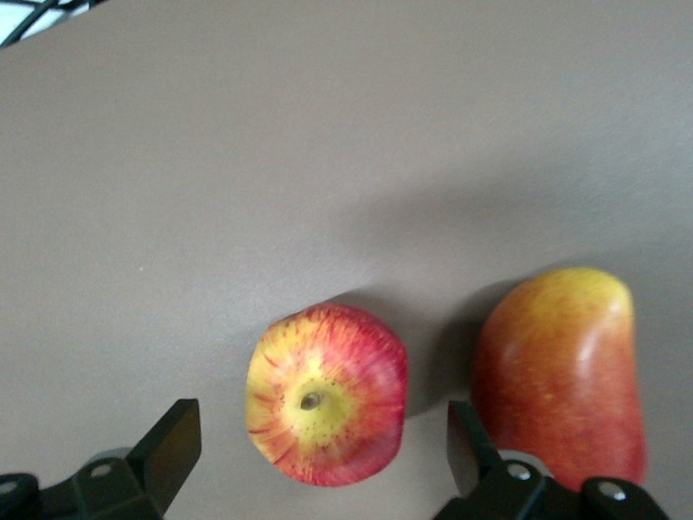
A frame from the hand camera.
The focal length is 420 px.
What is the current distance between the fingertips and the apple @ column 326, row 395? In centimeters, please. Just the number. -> 1.7
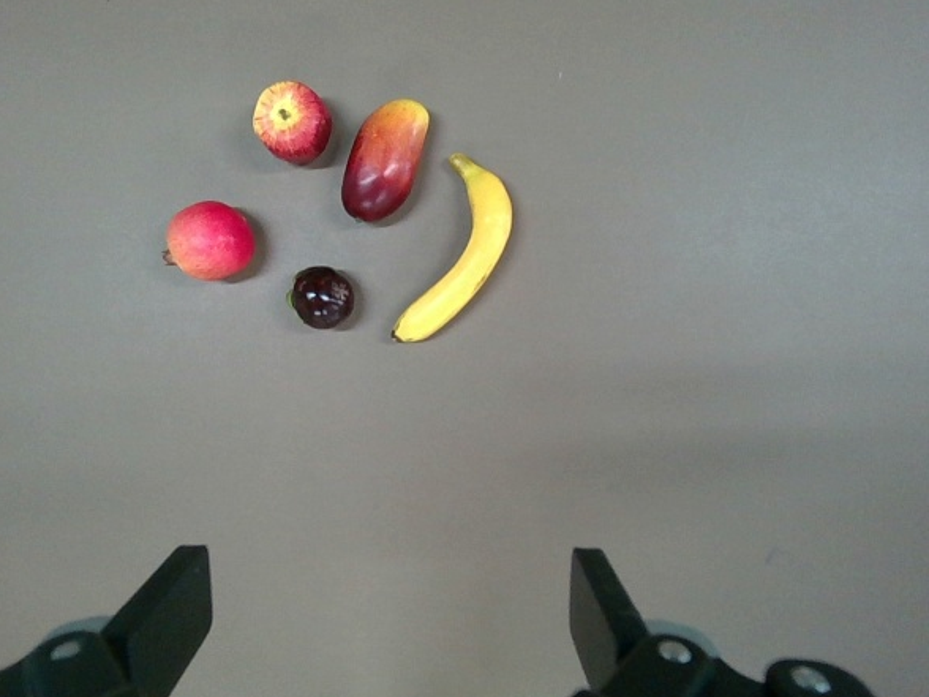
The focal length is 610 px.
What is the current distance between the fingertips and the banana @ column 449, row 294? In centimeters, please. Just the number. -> 43.2
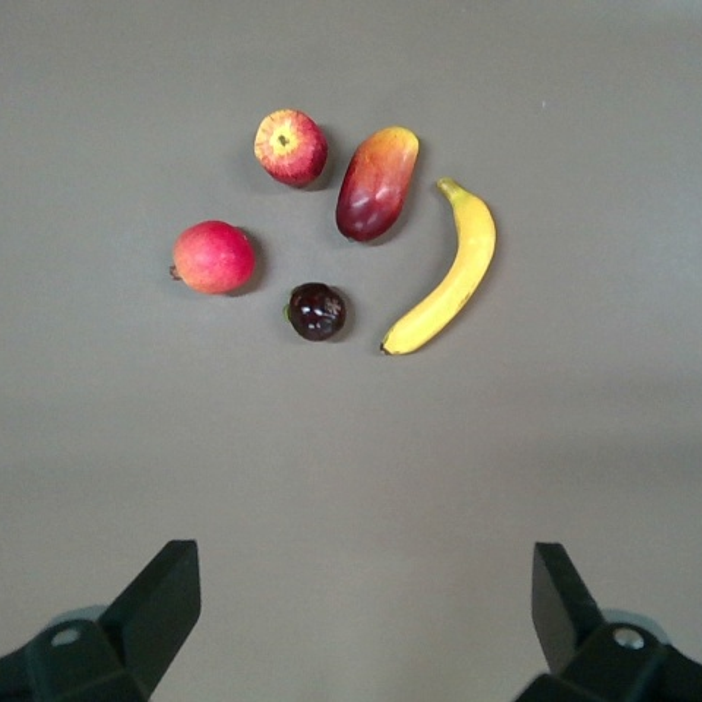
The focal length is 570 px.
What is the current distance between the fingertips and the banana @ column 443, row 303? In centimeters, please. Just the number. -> 42.6
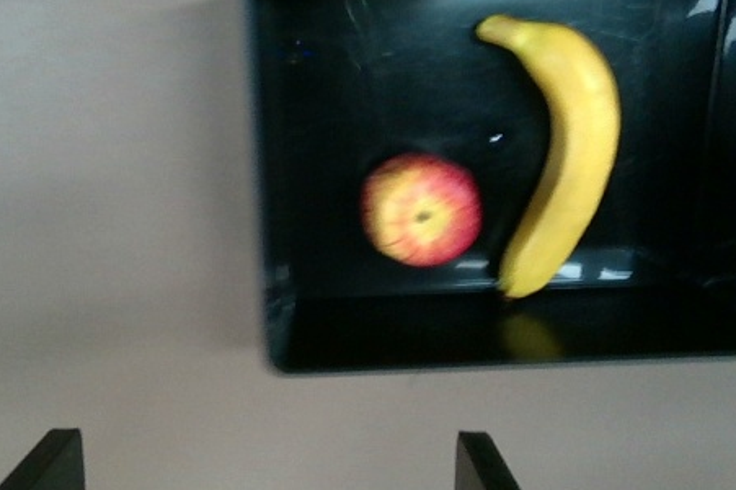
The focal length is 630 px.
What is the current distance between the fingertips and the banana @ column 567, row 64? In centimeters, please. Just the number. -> 32.7
